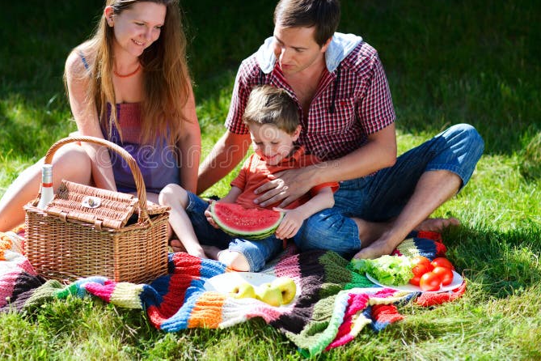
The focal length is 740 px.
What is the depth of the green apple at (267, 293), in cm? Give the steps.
Edge pixels: (255, 290), (282, 302)
Actual size ≈ 12.2 cm
Size in pixels = √((282 − 255)² + (302 − 290)²) = 30 px
Depth = focal length × actual size / size in pixels = 740 × 12.2 / 30 = 300.9 cm
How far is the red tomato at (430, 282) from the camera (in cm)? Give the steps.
Edge pixels: (419, 282), (441, 282)
Actual size ≈ 9.6 cm
Size in pixels = 441 − 419 = 22 px
Depth = focal length × actual size / size in pixels = 740 × 9.6 / 22 = 322.9 cm
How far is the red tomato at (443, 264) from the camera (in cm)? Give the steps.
Edge pixels: (430, 263), (453, 266)
Actual size ≈ 10.5 cm
Size in pixels = √((453 − 430)² + (266 − 263)²) = 23 px
Depth = focal length × actual size / size in pixels = 740 × 10.5 / 23 = 337.8 cm
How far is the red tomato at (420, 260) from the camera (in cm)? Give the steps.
Edge pixels: (412, 260), (430, 261)
Actual size ≈ 8.4 cm
Size in pixels = √((430 − 412)² + (261 − 260)²) = 18 px
Depth = focal length × actual size / size in pixels = 740 × 8.4 / 18 = 345.3 cm
